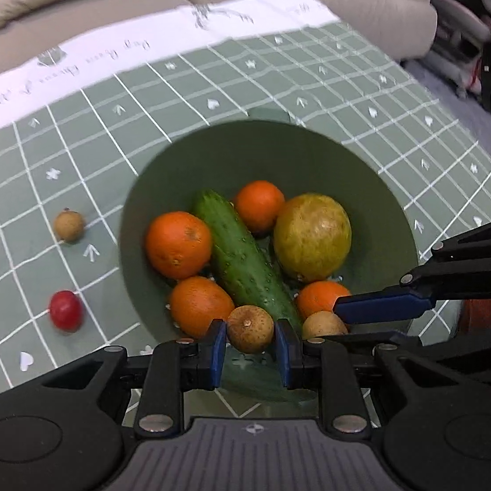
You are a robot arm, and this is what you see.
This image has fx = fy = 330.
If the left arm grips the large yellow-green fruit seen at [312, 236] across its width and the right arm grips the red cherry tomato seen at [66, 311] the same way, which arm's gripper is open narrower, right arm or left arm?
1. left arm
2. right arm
2
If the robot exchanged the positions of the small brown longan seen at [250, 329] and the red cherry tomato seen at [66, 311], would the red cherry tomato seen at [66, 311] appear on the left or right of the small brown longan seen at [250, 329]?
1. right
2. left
1
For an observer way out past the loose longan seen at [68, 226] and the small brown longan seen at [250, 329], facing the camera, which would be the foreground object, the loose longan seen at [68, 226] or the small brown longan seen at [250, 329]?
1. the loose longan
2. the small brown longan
1
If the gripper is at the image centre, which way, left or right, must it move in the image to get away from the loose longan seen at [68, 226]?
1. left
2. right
2
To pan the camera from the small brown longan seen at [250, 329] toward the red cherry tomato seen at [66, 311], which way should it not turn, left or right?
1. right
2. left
1
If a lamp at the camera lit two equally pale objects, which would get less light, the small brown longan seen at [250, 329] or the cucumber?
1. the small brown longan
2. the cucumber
2
